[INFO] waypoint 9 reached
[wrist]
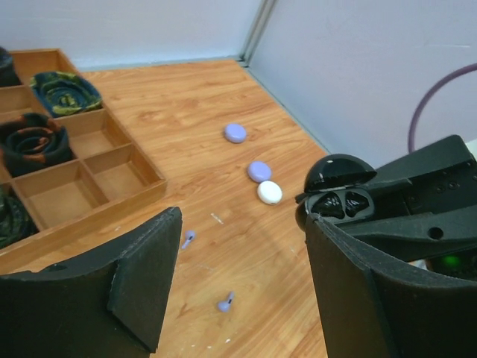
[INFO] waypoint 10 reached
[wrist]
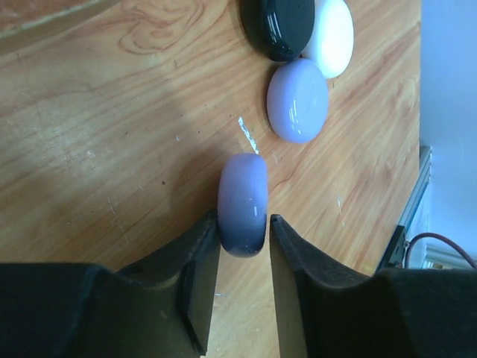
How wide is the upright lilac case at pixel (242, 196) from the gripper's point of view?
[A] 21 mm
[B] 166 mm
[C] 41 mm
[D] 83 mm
A
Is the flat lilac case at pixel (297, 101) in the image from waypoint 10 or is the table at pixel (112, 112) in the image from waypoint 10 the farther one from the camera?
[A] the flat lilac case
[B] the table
A
